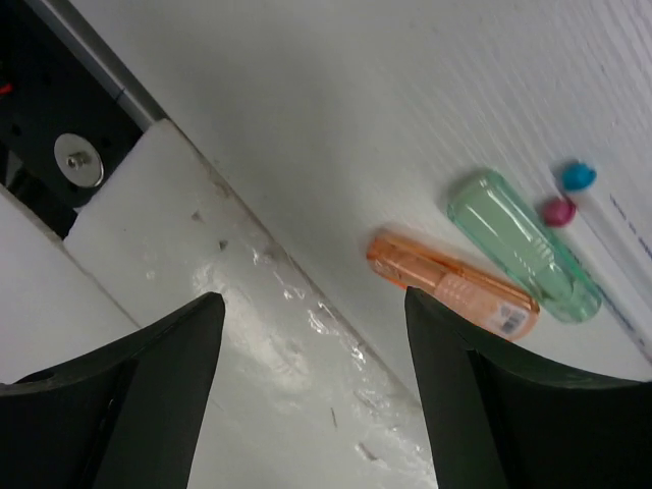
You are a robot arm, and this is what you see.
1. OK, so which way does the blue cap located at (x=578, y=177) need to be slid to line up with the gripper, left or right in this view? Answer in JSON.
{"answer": "left"}
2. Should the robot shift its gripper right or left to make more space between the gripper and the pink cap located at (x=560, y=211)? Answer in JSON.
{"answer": "left"}
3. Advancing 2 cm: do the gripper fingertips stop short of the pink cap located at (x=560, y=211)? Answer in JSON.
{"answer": true}
